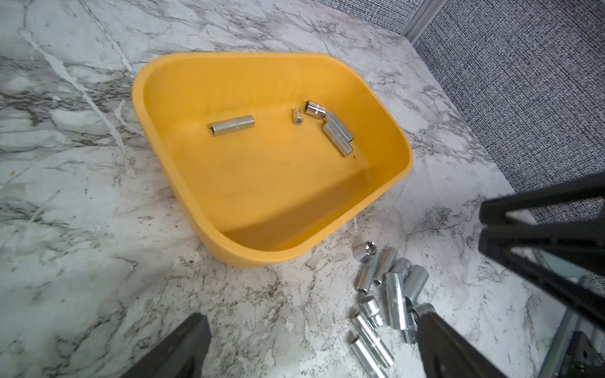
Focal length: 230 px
> Please identify which of pixel <521, 15> and pixel <434, 367> is nearest the camera.
pixel <434, 367>
> Camera-to-pixel <193, 340> range?
8.5 cm
> Depth estimate for pixel <145, 294>, please.
14.7 cm
> Pixel <373, 293> is further than pixel <264, 298> by how much?
4.4 cm
> Judge whether pixel <479, 286> lies more than 20 cm away from the camera.
yes
